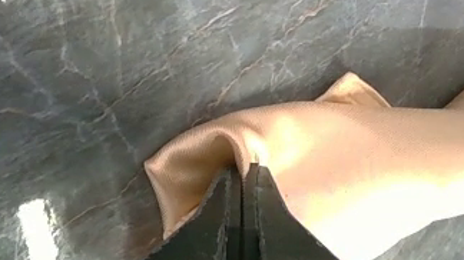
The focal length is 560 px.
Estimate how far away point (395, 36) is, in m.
0.200
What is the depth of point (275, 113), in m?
0.158
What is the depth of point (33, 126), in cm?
11.5
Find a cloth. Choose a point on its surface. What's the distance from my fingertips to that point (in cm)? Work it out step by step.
Where the fingertips would meet: pixel (243, 179), depth ≈ 14.9 cm
Cloth: pixel (367, 170), depth ≈ 17.2 cm
Ahead = object depth − fingertip depth = 17.2 − 14.9 = 2.3 cm
Right of the fingertips ≈ 3.7 cm
Down from the fingertips ≈ 0.0 cm
Total distance = √(ahead² + right² + down²) = √(2.3² + 3.7² + 0.0²) = 4.4 cm
